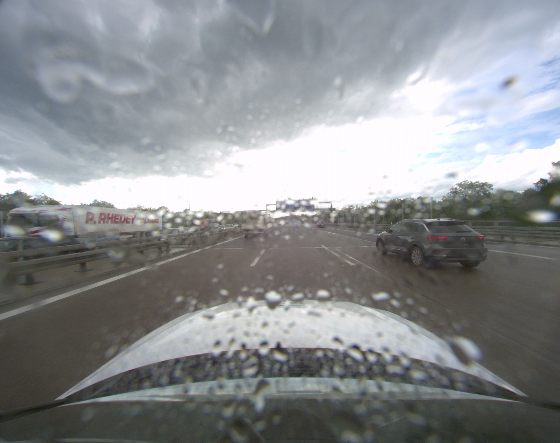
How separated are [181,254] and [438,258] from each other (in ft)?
33.5

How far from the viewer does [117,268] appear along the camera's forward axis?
678 centimetres

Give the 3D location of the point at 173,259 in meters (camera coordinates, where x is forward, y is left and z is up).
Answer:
(8.83, 4.64, -1.61)

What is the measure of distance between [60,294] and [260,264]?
485cm

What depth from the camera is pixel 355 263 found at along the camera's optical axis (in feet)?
23.6

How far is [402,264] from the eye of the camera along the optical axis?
690cm

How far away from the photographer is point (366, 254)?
8.99 m

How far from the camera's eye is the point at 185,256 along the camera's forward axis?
30.5 feet

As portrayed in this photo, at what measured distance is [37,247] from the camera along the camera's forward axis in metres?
5.37

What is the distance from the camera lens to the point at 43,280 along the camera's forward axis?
204 inches

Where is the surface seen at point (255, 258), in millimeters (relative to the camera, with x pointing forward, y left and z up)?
(8510, 1152, -1522)

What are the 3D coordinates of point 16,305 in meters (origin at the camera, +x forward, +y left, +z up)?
(3.95, 5.03, -1.58)

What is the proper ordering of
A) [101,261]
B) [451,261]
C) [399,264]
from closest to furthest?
[451,261] < [399,264] < [101,261]

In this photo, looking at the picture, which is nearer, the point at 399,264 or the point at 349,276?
the point at 349,276

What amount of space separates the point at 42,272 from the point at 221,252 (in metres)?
5.85

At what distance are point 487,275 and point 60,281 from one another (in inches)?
431

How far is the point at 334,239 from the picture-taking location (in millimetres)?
16829

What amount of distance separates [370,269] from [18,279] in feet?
30.9

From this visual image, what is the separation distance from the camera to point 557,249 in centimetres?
990

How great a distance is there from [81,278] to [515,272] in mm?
11666

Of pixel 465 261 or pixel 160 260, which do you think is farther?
pixel 160 260

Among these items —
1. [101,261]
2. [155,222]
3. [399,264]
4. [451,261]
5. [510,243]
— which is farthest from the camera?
[155,222]

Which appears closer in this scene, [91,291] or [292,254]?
[91,291]
